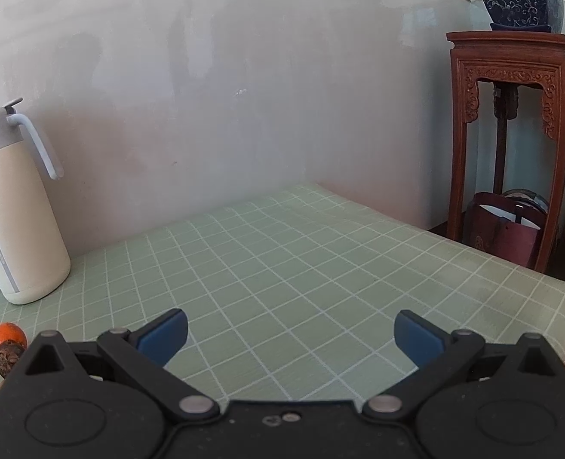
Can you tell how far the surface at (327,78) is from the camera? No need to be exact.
62 cm
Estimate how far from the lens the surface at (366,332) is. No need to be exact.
25 cm
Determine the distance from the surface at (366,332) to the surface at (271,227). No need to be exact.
25 cm
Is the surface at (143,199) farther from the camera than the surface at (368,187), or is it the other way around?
The surface at (368,187)
